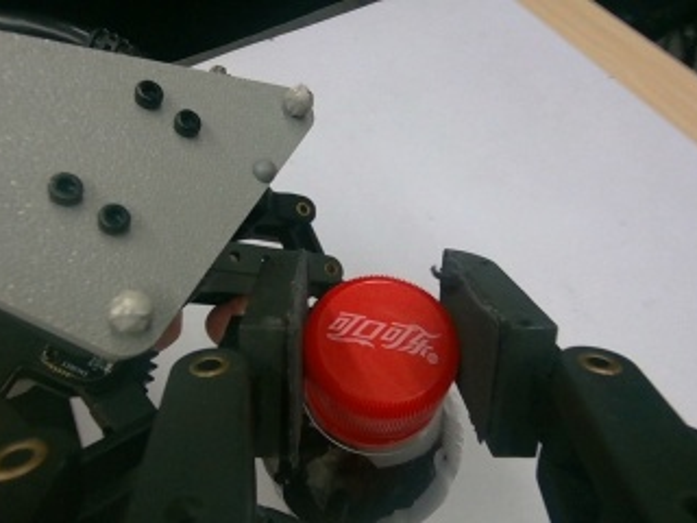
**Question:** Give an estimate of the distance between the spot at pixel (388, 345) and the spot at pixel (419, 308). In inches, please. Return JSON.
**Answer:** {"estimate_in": 0.4}

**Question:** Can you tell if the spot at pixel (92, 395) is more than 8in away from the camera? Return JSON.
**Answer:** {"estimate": false}

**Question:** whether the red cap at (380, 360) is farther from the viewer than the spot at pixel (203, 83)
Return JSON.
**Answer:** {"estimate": true}

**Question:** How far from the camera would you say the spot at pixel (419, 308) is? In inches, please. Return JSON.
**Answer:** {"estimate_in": 3.9}

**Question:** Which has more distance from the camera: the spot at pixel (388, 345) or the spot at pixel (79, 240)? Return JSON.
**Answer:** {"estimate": "spot at pixel (388, 345)"}

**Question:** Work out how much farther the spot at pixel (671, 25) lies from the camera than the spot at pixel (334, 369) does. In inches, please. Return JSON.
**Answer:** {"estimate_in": 48.7}

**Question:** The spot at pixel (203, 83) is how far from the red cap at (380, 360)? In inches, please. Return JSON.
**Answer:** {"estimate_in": 2.3}

